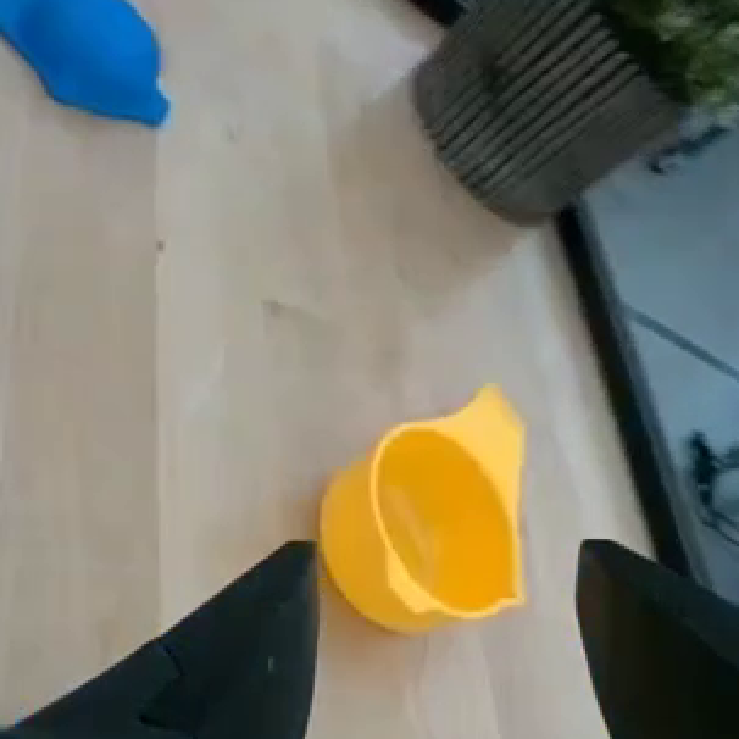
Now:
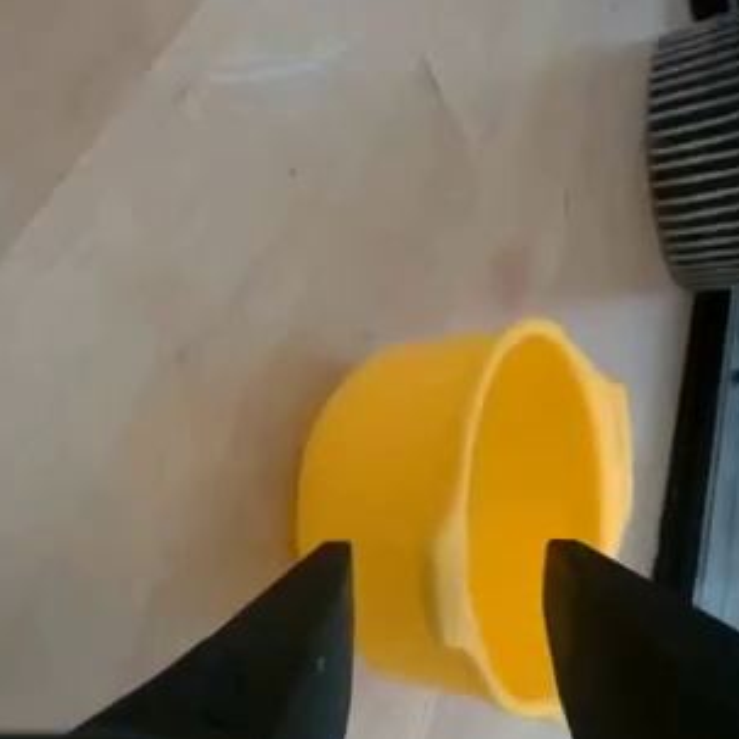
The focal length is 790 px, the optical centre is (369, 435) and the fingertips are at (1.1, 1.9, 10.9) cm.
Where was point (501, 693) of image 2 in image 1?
[457, 613]
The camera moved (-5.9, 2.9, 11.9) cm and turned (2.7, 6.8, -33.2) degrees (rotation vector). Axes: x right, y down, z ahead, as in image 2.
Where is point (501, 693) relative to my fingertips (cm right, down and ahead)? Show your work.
In image 1: (457, 613)
Lens distortion: small
Corrected for the turn = (457, 613) rotated by (-2.7, -6.8, 33.2) degrees = (245, 644)
Shift in x = 245 - 501 = -256 px
Pixels from centre = 245 - 369 = -124 px
Depth = (focal length × move right - pixels from centre × move ahead) / shift = (790 × (-5.9) - (-124) × 11.9) / (-256) = (-4661 - (-1475.6)) / (-256) = -3185.4 / (-256) = 12.4 cm
Right of the camera = (x - centre x) × depth / focal length = (501 - 369) × 12.4 / 790 = 2.1 cm
Down from the camera = (y - centre y) × depth / focal length = (693 - 435) × 12.4 / 790 = 4.0 cm
Offset = (right, down, depth) - fingertips = (2.1, 4.0, 12.4) - (1.1, 1.9, 10.9) = (1.0, 2.1, 1.5) cm
Would closing now pinch that exact spot? no
